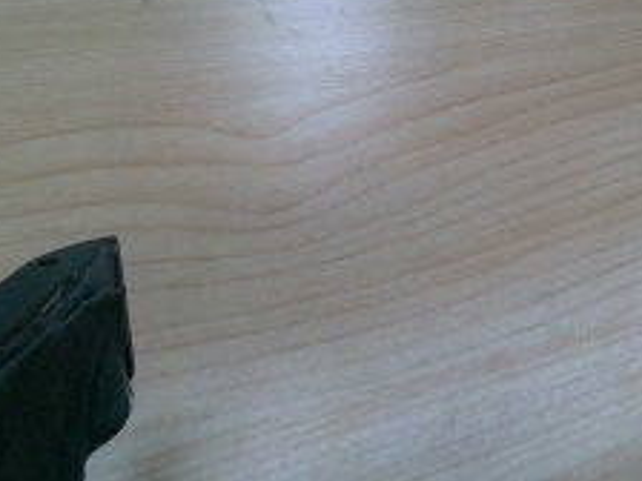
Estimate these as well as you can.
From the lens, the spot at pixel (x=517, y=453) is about 111 mm away.
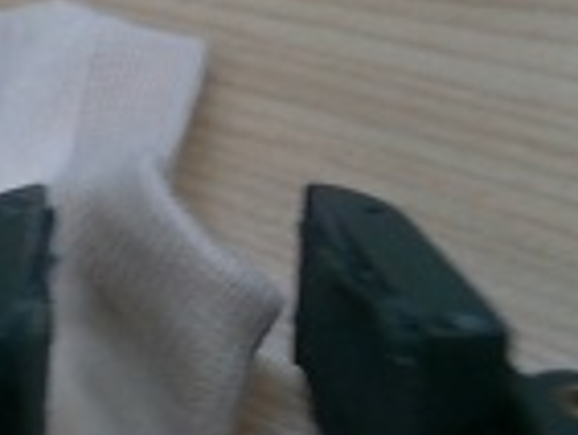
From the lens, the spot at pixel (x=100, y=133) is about 123 mm away.
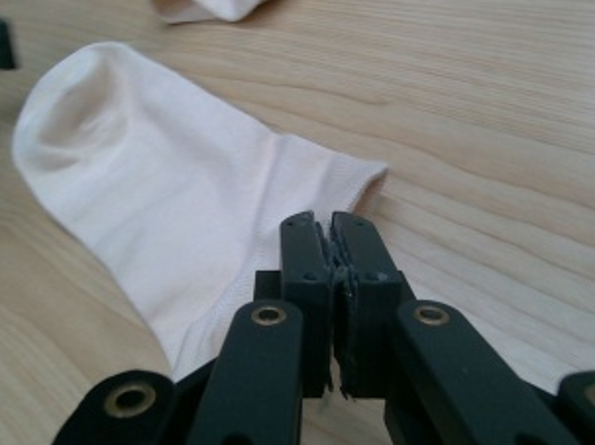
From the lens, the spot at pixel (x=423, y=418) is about 66 mm away.
